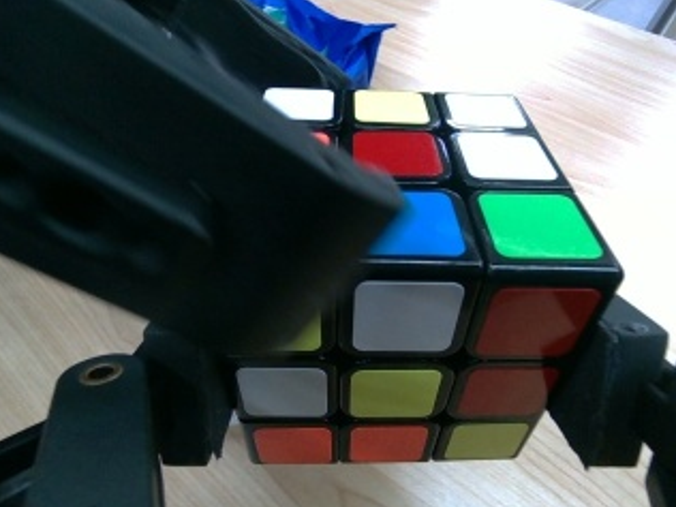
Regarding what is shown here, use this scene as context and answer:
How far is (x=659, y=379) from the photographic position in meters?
0.064

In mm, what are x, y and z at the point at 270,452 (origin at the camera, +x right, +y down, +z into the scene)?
(-14, 41, 95)

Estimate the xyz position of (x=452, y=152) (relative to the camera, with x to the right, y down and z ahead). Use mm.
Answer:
(19, -17, 79)

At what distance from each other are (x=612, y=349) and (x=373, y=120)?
0.175 feet

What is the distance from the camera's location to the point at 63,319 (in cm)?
17.9

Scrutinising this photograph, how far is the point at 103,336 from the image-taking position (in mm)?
176

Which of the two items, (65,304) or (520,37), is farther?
(520,37)

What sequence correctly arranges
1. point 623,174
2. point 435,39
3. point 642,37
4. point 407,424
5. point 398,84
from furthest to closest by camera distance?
point 642,37
point 435,39
point 398,84
point 623,174
point 407,424

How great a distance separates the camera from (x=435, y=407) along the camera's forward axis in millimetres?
85

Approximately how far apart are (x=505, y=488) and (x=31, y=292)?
7.54 inches

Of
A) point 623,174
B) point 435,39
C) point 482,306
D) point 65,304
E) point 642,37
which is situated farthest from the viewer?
point 642,37

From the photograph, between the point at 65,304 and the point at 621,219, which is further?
the point at 621,219

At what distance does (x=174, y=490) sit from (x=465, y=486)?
9.2 centimetres

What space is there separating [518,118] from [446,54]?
0.299 meters

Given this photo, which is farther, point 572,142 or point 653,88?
point 653,88

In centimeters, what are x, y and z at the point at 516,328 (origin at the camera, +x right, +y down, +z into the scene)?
(2.6, 1.1, 6.8)

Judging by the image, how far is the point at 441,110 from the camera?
8.7 centimetres

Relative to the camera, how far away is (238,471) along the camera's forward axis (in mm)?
148

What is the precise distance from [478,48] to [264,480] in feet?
1.131

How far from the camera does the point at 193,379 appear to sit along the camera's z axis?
6.1cm

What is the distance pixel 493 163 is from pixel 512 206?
1.1cm

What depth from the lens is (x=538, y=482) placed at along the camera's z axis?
152 millimetres

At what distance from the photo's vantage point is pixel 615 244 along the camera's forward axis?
22.8cm
